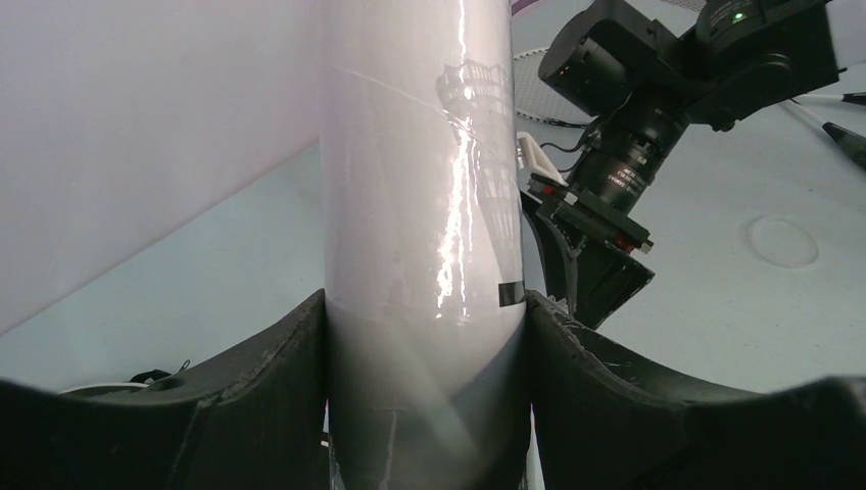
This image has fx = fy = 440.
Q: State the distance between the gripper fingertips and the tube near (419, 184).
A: 5.3 centimetres
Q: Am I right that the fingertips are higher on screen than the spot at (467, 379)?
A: yes
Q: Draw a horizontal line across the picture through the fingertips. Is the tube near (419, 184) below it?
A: no
